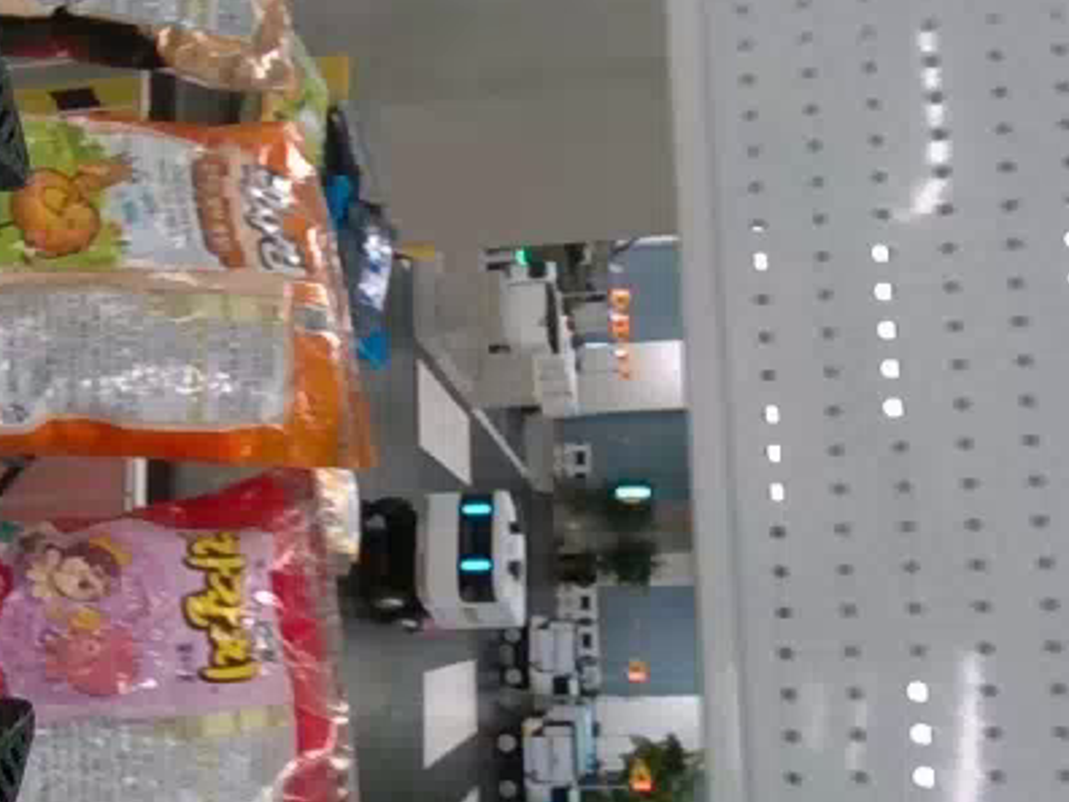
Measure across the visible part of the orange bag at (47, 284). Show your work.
Physical size ≈ 13.4 cm
Endpoints: (29, 120), (67, 453)
Apparent size = √((67 − 29)² + (453 − 120)²) = 335 px
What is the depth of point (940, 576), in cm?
40.9
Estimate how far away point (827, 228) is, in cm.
43.4
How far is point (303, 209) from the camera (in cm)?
47.6
